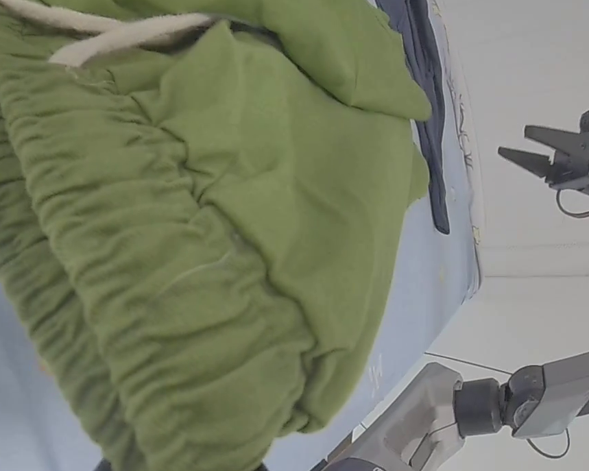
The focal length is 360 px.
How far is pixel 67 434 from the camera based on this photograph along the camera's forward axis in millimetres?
108

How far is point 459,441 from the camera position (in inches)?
19.60

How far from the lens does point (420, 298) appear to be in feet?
1.672

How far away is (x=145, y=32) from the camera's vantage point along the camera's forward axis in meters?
0.120

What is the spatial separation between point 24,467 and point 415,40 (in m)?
0.769

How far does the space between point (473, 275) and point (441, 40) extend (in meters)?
0.624

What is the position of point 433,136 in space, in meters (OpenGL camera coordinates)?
(0.234, 0.160, -0.588)

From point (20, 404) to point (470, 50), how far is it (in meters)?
1.161

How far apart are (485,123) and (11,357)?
1082mm

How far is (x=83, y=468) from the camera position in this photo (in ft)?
0.365

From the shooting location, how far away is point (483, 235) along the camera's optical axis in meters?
0.951

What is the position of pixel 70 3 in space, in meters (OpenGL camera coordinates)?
(-0.079, 0.092, -0.102)

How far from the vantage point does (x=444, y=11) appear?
3.120 ft

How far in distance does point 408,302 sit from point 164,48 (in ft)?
1.367

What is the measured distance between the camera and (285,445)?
0.232 meters

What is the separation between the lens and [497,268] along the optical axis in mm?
935

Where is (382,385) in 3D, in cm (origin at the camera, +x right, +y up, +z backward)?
(10.3, -16.1, -38.4)
